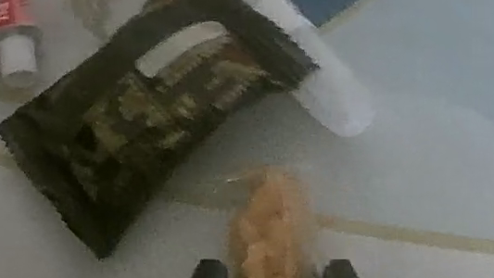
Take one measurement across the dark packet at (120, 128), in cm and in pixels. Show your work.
Real size ≈ 7.5 cm
Opposite edges: (46, 197), (249, 9)
Apparent size = √((249 - 46)² + (197 - 9)²) = 277 px
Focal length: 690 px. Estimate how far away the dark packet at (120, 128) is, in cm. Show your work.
Depth = focal length × real size / apparent size = 690 × 7.5 / 277 = 18.7 cm
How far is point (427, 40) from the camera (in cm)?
20.6
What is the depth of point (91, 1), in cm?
22.8
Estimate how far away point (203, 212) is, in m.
0.186
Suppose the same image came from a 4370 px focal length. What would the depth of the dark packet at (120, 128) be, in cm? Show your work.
Depth = focal length × real size / apparent size = 4370 × 7.5 / 277 = 118.3 cm
